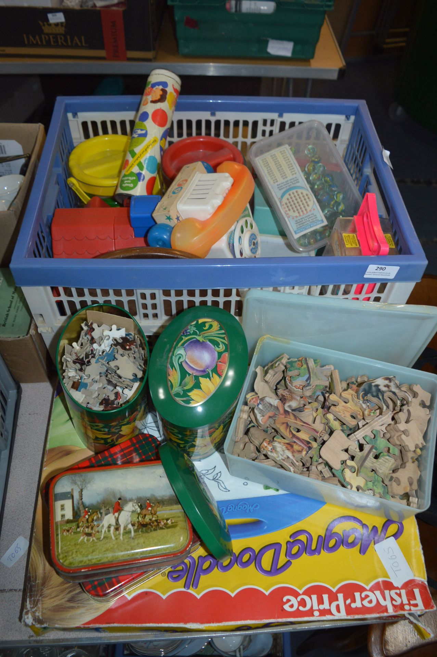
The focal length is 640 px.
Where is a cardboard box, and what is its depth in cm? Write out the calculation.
Location: (259, 566)
Endpoints: (32, 549), (423, 572)
Size in pixels = sqrt((423 - 32)^2 + (572 - 549)^2) = 392 px
Physical size ≈ 43.1 cm
Distance from the camera = focal length * physical size / size in pixels = 640 * 43.1 / 392 = 70.4 cm
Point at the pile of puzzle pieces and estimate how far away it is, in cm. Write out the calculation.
Location: (336, 427)
Endpoints: (247, 403), (419, 451)
Size in pixels = sqrt((419 - 247)^2 + (451 - 403)^2) = 179 px
Physical size ≈ 20.4 cm
Distance from the camera = focal length * physical size / size in pixels = 640 * 20.4 / 179 = 72.9 cm
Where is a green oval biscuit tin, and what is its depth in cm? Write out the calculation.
Location: (197, 377)
Endpoints: (191, 458), (207, 305)
Size in pixels = sqrt((207 - 191)^2 + (458 - 305)^2) = 154 px
Physical size ≈ 16.4 cm
Distance from the camera = focal length * physical size / size in pixels = 640 * 16.4 / 154 = 68.2 cm
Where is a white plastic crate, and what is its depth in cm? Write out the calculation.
Location: (180, 300)
Endpoints: (22, 287), (367, 158)
Size in pixels = sqrt((367 - 22)^2 + (287 - 158)^2) = 368 px
Physical size ≈ 46.1 cm
Distance from the camera = focal length * physical size / size in pixels = 640 * 46.1 / 368 = 80.2 cm
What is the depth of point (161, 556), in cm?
66.8
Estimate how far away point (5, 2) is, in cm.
109.2
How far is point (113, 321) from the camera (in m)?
0.739
